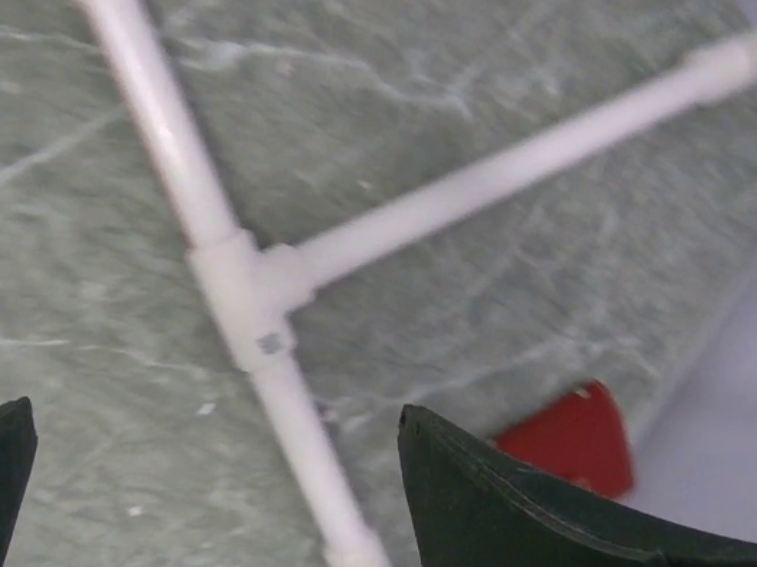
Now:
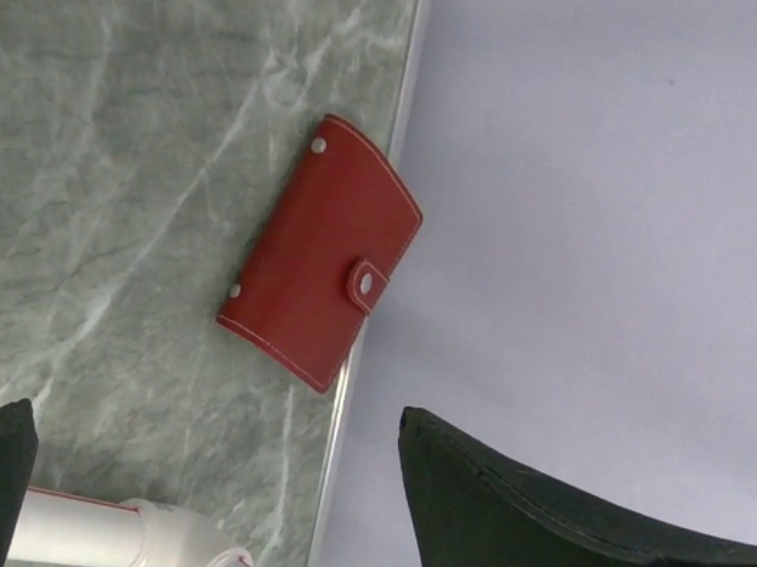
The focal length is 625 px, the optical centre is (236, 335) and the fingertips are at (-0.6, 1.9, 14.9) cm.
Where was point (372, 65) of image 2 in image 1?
[634, 375]
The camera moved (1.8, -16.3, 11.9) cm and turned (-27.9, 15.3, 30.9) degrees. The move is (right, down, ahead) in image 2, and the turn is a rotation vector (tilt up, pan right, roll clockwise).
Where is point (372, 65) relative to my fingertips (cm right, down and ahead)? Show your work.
Same point in image 1: (634, 375)
Lens distortion: small
Without the rotation = (634, 375) rotated by (27.9, -15.3, -30.9) degrees = (359, -103)
Parallax in y = -103 − 65 = -168 px
Pixels from centre = -103 − 335 = -438 px
Depth = (focal length × move down − pixels from centre × move ahead) / parallax = (625 × (-16.3) − (-438) × 11.9) / (-168) = (-10187.5 − (-5212.2)) / (-168) = -4975.3 / (-168) = 29.6 cm
Right of the camera = (x − centre x) × depth / focal length = (372 − 236) × 29.6 / 625 = 6.4 cm
Down from the camera = (y − centre y) × depth / focal length = (65 − 335) × 29.6 / 625 = -12.8 cm
Offset = (right, down, depth) − fingertips = (6.4, -12.8, 29.6) − (-0.6, 1.9, 14.9) = (7.0, -14.7, 14.7) cm
Between the fingers? no
